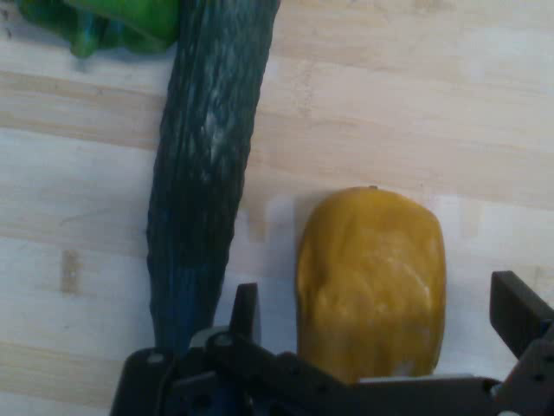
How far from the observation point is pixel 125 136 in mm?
223

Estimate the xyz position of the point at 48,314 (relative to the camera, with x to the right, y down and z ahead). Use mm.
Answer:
(-101, 47, 235)

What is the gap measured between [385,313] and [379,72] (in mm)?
100

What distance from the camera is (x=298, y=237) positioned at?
0.23 m

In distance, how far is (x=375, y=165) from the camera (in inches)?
8.71

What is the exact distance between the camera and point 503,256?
0.22 metres

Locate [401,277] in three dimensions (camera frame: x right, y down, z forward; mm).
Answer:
(42, 24, 177)

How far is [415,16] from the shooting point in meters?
0.21

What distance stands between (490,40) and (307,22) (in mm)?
74

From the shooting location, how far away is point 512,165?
0.22 m

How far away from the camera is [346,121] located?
8.65 inches

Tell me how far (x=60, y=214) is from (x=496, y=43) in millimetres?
196

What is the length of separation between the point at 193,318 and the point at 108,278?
5.1 centimetres

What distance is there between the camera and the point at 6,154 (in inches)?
8.93

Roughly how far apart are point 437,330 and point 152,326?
12.2cm

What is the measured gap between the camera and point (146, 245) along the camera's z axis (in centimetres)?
22.9

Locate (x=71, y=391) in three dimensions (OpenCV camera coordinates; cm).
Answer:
(-9.3, 8.3, 23.9)

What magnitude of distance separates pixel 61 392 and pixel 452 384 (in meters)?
0.19
